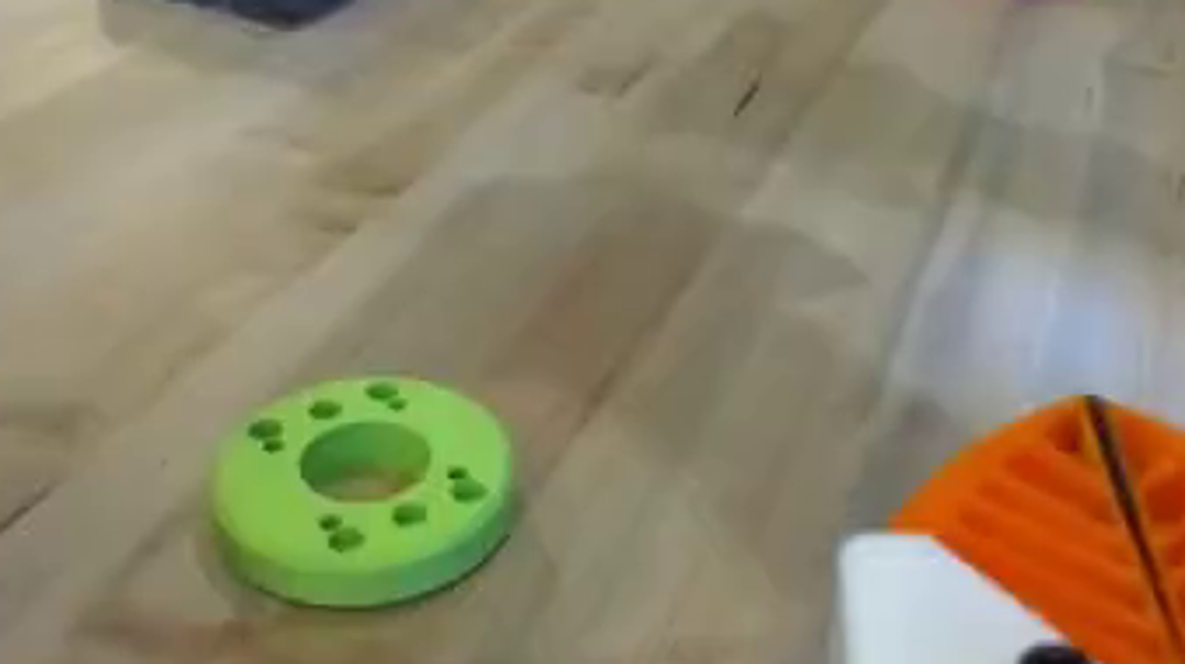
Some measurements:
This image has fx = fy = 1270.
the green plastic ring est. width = 8.6 cm.
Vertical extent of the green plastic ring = 2.1 cm.
